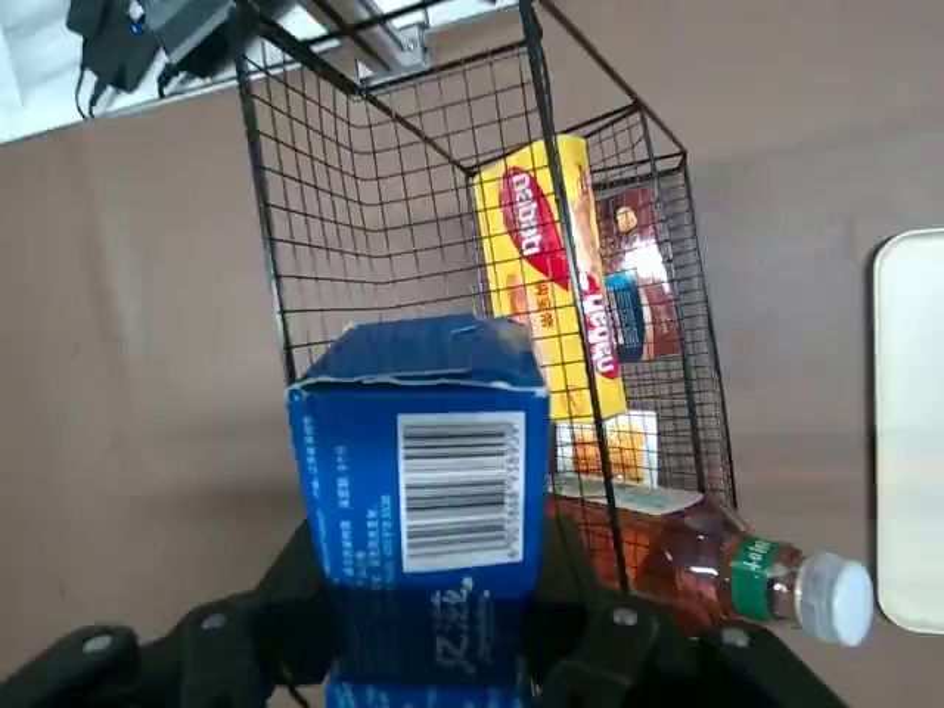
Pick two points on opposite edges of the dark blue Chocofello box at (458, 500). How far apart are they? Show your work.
Actual span: about 4.4 cm
Edge pixels: (306, 500), (542, 500)
Span in pixels = 542 - 306 = 236 px
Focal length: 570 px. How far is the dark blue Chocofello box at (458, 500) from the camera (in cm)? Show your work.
Distance = focal length * actual span / span in pixels = 570 * 4.4 / 236 = 10.6 cm
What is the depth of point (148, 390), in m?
0.752
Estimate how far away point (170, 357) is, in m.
0.739
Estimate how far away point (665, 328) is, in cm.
52.5
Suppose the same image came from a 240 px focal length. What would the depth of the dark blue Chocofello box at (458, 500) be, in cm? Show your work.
Distance = focal length * actual span / span in pixels = 240 * 4.4 / 236 = 4.5 cm
